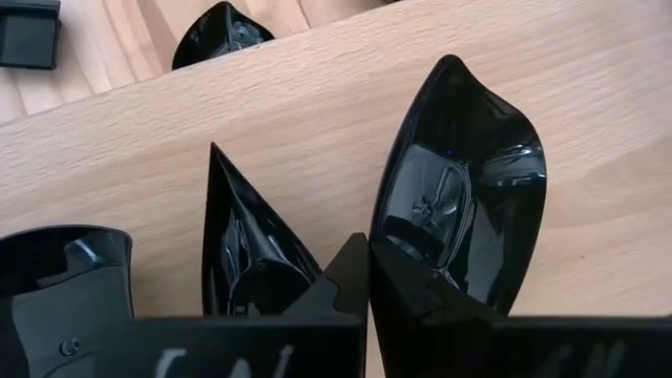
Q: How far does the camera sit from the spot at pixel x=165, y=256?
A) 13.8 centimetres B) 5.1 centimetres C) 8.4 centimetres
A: A
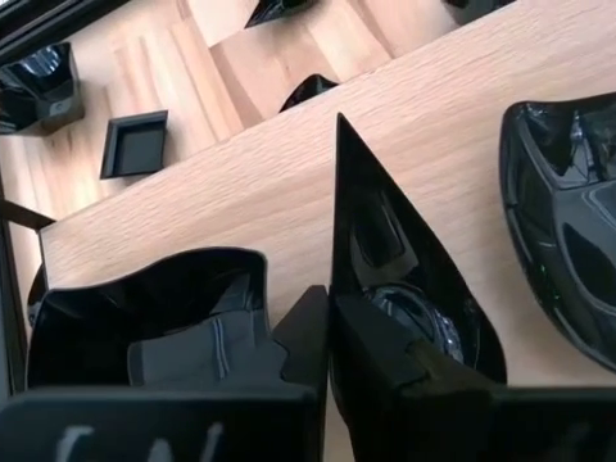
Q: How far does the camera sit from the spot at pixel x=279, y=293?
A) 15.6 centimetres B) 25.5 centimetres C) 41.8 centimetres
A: A
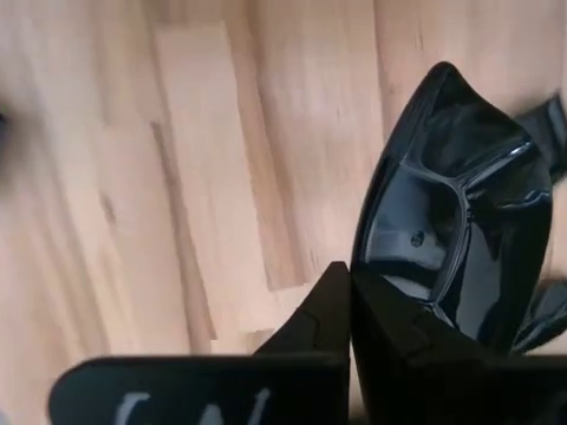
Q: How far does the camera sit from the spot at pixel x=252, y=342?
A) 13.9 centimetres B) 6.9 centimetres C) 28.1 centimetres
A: C
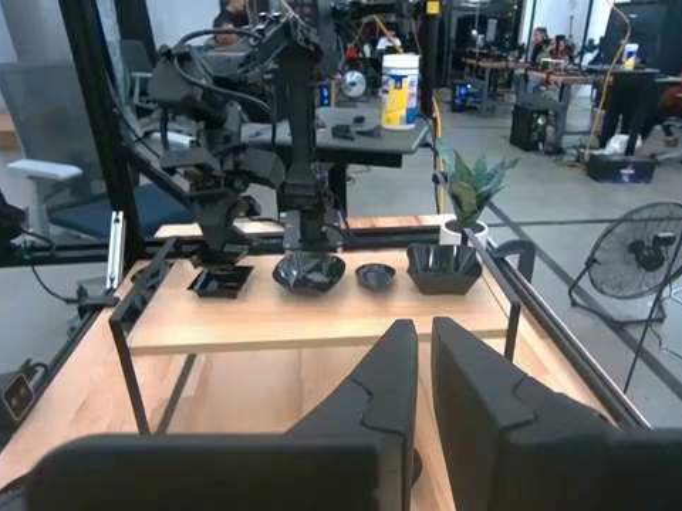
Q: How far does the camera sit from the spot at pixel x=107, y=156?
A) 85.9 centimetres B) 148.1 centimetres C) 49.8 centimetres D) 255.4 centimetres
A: A
